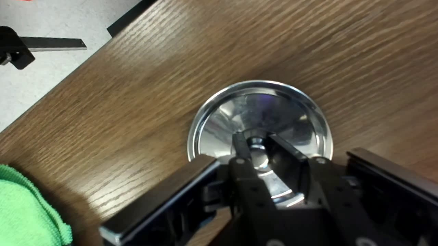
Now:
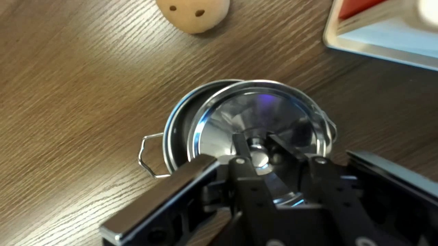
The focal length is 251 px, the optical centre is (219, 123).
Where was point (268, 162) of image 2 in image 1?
moved
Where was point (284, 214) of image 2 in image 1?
on the gripper
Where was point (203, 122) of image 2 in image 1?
moved
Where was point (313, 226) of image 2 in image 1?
on the gripper
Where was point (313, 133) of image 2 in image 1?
moved
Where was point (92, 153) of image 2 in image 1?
out of view
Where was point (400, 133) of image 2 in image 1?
out of view
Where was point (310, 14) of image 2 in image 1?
out of view
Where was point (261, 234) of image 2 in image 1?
on the gripper
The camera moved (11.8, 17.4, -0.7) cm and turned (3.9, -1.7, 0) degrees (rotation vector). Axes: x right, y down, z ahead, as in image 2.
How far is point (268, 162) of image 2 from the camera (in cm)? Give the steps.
In image 1: it moved, so can't triangulate
Depth ≈ 16.6 cm
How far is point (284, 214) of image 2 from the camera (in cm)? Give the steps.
In image 1: it moves with the camera, so can't triangulate
Depth ≈ 8.5 cm
